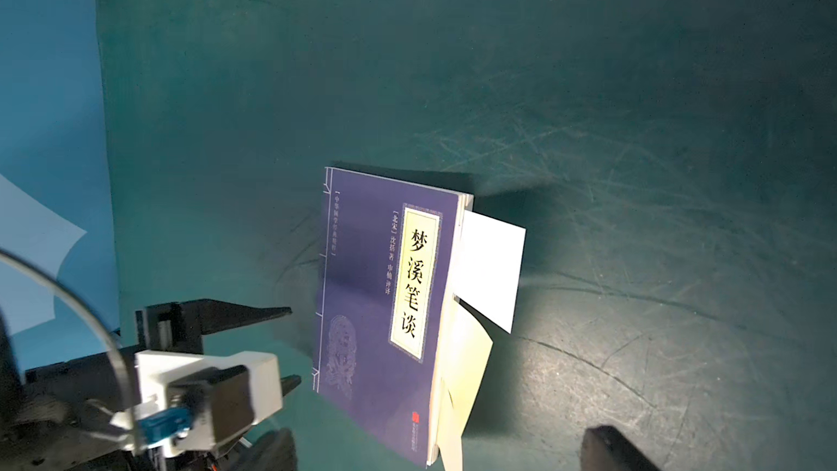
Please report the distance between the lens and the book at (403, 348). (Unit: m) around 0.260 m
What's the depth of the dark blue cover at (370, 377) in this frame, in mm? around 281 mm
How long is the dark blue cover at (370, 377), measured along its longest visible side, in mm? around 182 mm
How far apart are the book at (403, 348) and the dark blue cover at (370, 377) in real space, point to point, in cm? around 4.3 cm
